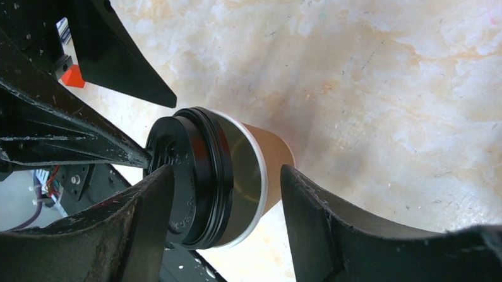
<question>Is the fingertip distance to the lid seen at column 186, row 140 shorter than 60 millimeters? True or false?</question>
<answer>true</answer>
